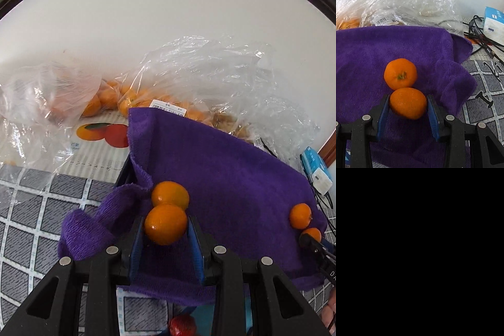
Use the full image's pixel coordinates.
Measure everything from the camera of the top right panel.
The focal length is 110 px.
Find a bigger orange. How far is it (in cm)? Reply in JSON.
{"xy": [408, 103], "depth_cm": 10.0}
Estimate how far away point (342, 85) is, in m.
0.162
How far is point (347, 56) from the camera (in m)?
0.207
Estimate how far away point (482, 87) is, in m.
0.136
